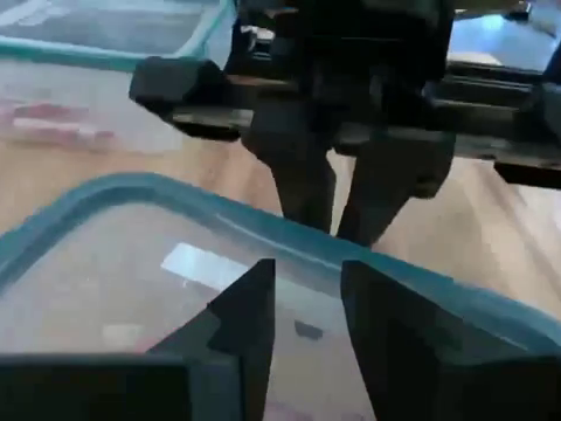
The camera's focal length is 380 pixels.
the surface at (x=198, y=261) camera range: 16 cm
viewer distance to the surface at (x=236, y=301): 8 cm
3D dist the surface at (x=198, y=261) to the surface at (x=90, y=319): 5 cm
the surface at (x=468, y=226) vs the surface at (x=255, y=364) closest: The surface at (x=255, y=364)
